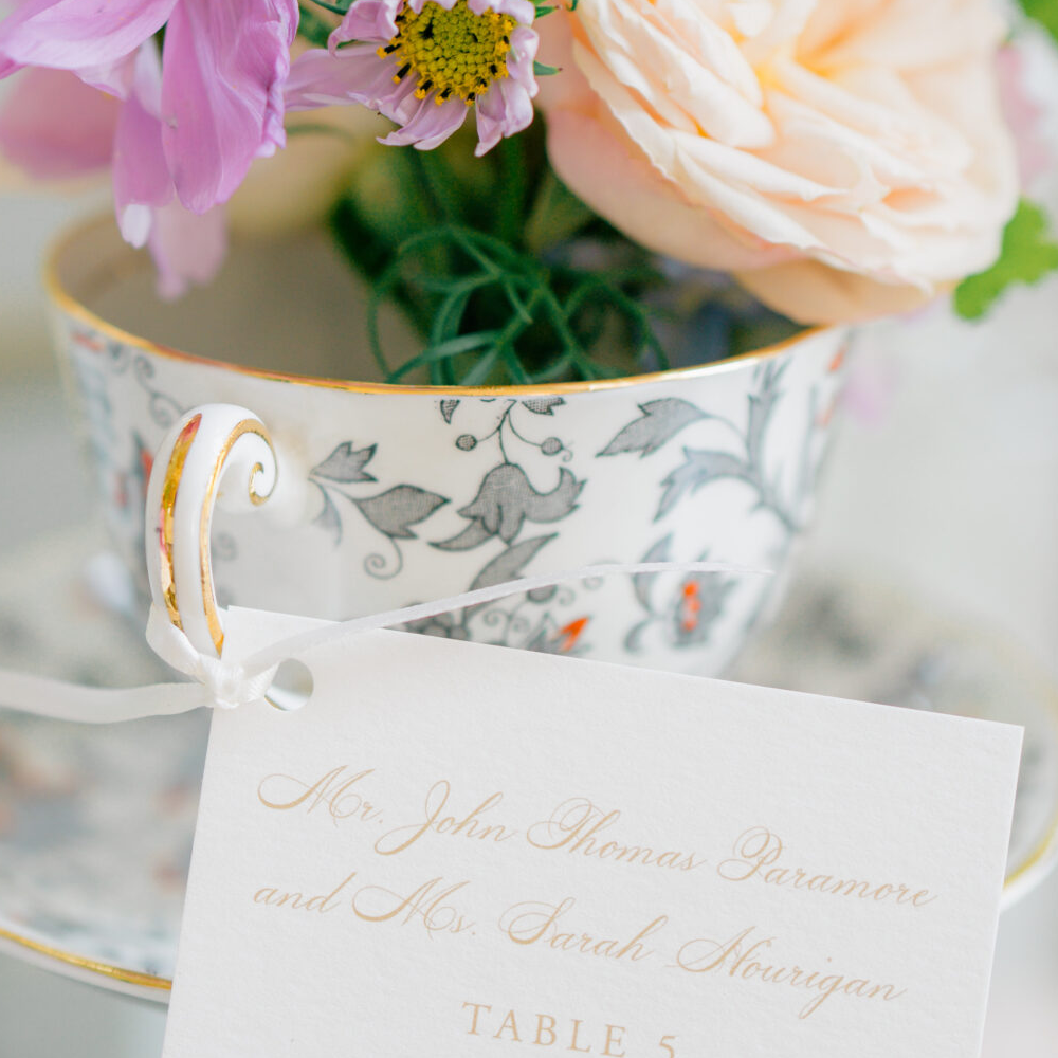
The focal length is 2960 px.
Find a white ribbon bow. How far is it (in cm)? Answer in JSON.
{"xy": [199, 608], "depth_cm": 30.5}
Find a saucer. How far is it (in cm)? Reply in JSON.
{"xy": [138, 790], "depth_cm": 38.3}
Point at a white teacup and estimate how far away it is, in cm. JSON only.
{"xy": [451, 460], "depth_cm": 32.3}
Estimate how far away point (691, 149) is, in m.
0.300
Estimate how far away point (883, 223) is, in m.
0.310
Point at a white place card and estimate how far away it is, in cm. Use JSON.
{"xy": [598, 936], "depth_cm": 29.7}
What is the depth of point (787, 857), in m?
0.298
